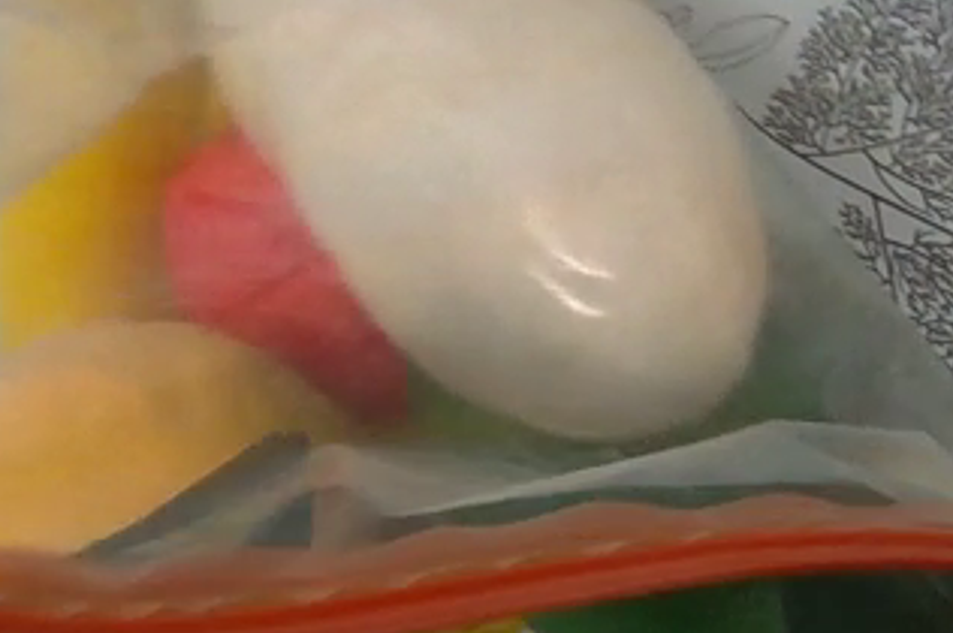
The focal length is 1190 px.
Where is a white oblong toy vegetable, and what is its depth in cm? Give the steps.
Pixel: (514, 161)
Edges: (336, 258), (655, 19)
Size in pixels = √((655 − 336)² + (258 − 19)²) = 399 px
Real size ≈ 5.3 cm
Depth = focal length × real size ÷ size in pixels = 1190 × 5.3 ÷ 399 = 15.8 cm
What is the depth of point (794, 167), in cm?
21.8
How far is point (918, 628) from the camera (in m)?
0.09
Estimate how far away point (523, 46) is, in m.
0.15
